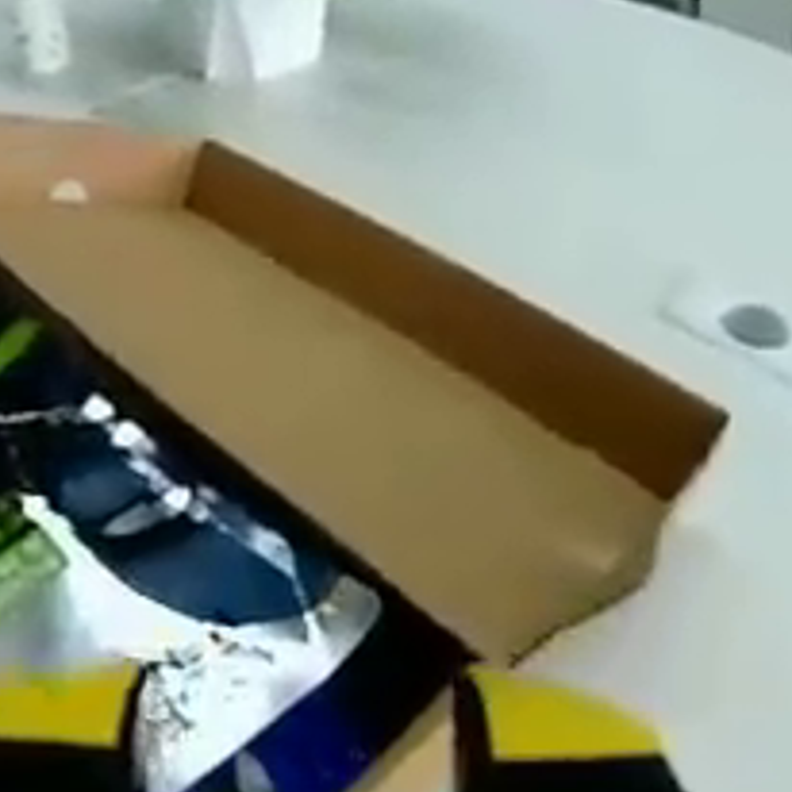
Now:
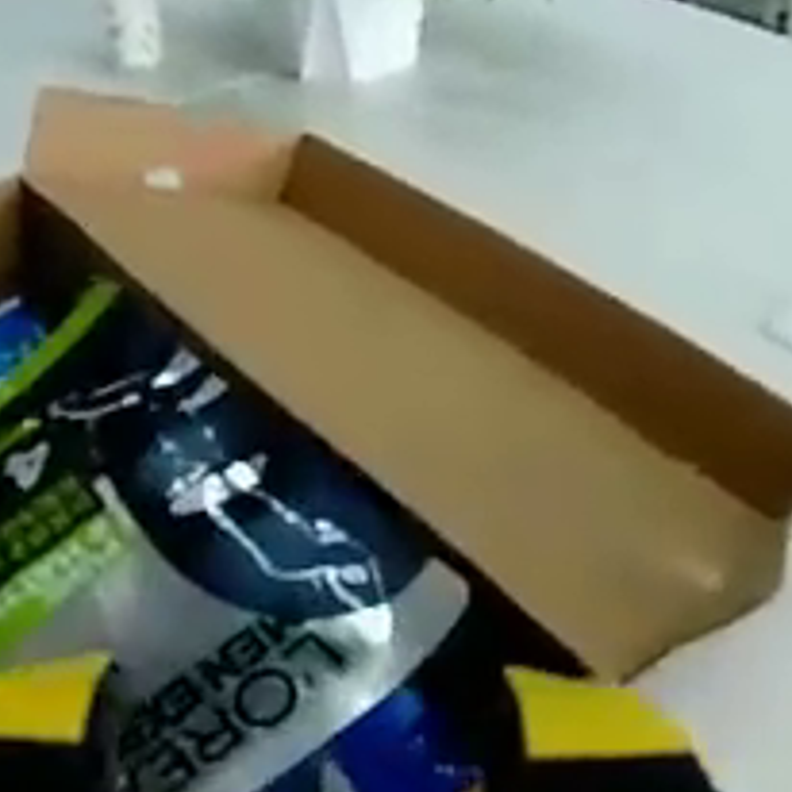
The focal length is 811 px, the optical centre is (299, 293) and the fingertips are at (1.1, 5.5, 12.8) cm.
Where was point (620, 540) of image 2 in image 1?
[519, 527]
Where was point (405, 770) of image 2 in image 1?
[315, 757]
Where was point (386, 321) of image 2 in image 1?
[286, 324]
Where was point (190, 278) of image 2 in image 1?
[96, 293]
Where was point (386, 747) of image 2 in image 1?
[289, 732]
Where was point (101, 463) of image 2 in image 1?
[29, 484]
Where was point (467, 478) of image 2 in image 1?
[367, 476]
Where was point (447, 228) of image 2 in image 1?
[347, 230]
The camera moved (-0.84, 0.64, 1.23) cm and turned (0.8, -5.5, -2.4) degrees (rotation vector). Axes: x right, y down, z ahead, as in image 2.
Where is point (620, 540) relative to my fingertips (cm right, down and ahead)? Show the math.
Same point in image 1: (519, 527)
Lens distortion: too large to triangulate
Depth ≈ 19.7 cm
Right of the camera ≈ 8.5 cm
Down from the camera ≈ 6.6 cm
From the fingertips = (right, down, depth) − fingertips = (8.5, 6.6, 19.7) − (1.1, 5.5, 12.8) = (7.4, 1.1, 6.9) cm
Is that point where the fingertips would close? no
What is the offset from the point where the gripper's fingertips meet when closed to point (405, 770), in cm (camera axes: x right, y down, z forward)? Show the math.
Same point in image 1: (315, 757)
Lens distortion: too large to triangulate
Depth ≈ 13.3 cm
Right of the camera ≈ 2.0 cm
Down from the camera ≈ 9.0 cm
From the fingertips = (right, down, depth) − fingertips = (2.0, 9.0, 13.3) − (1.1, 5.5, 12.8) = (0.9, 3.5, 0.5) cm
Is that point where the fingertips would close? no
